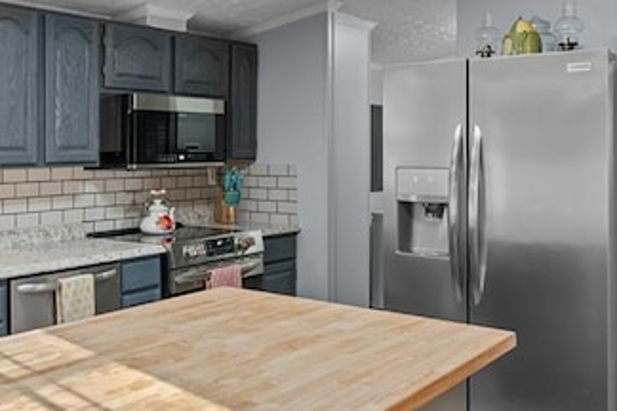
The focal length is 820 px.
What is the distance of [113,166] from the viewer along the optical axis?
434cm

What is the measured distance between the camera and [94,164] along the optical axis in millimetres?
4216

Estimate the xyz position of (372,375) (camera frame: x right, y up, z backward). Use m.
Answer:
(0.12, -0.33, -1.58)

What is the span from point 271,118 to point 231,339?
12.1 feet

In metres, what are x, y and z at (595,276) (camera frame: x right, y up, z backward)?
(1.09, -0.28, -3.35)

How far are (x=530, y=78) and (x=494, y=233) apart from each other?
632mm

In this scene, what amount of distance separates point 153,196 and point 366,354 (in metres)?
3.48

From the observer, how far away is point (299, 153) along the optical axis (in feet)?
17.4

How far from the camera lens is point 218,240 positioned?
14.9 feet

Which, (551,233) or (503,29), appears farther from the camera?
(503,29)

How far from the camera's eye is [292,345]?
1.81 meters

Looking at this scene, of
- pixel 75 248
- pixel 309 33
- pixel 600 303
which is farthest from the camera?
pixel 309 33

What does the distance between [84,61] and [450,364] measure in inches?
118

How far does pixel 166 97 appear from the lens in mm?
4578

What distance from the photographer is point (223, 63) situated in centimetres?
509

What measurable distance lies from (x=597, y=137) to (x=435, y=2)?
8.44 ft

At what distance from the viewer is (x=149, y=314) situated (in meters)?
2.10

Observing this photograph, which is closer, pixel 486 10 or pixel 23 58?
pixel 23 58

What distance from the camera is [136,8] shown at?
15.0 ft

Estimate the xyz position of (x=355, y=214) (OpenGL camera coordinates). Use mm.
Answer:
(293, -61, -5450)

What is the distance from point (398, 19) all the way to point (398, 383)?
474 cm

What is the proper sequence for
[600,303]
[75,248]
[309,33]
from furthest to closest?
[309,33]
[75,248]
[600,303]
